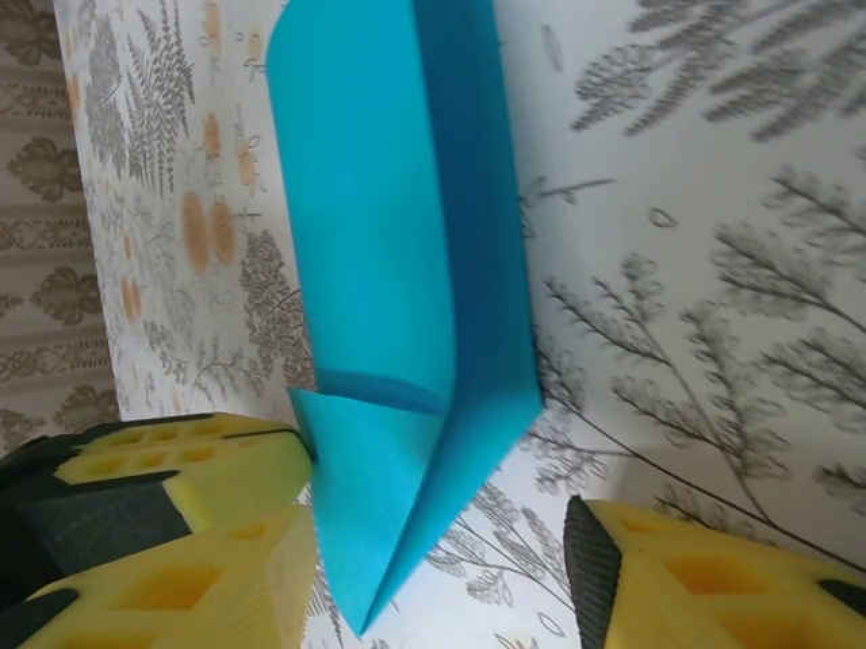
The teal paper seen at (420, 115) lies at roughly 9.3 cm from the camera.
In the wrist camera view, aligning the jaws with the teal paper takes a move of 0.4 cm to the left and 6.6 cm up.
